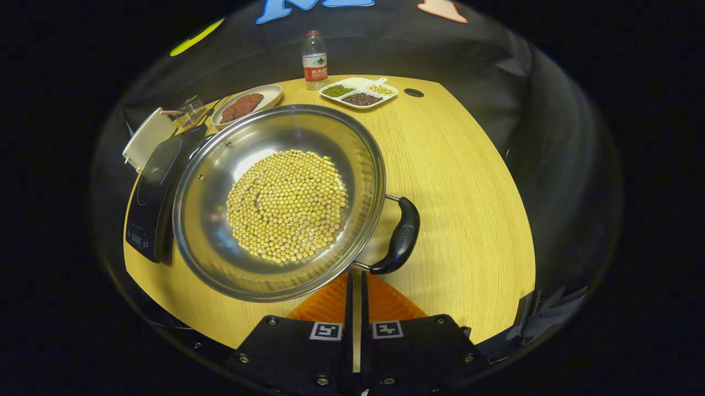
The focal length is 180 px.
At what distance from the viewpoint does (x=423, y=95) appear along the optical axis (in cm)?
35.5

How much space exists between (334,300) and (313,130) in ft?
0.733

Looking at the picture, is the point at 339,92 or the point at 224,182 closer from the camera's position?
the point at 224,182

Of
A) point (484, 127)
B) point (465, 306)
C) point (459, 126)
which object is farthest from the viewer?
point (484, 127)

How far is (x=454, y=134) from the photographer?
0.917 ft

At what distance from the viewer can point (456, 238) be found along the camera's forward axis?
189 mm

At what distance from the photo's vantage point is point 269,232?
18.5 centimetres

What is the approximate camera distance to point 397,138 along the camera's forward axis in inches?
10.69

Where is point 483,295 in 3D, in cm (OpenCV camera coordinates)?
(16.7, 13.6, 14.9)

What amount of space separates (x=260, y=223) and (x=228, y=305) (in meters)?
0.143

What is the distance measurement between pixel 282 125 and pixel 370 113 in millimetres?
179

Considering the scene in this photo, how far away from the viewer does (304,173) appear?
0.218 metres

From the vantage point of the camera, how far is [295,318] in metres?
0.077

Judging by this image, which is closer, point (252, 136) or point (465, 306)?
point (465, 306)

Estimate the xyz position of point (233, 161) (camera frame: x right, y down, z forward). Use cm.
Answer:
(-18.1, -7.0, 21.5)

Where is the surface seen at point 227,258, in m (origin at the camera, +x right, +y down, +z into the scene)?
(-0.147, 0.075, 0.158)

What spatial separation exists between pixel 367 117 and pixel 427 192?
20.0cm

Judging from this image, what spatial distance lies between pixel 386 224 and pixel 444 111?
342mm

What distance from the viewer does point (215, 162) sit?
7.76 inches

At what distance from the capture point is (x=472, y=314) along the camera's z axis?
5.41 inches

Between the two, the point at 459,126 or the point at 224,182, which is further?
the point at 459,126

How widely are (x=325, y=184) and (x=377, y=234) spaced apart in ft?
0.297

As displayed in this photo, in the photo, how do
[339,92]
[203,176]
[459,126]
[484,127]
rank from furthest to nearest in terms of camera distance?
[484,127] > [339,92] > [459,126] > [203,176]
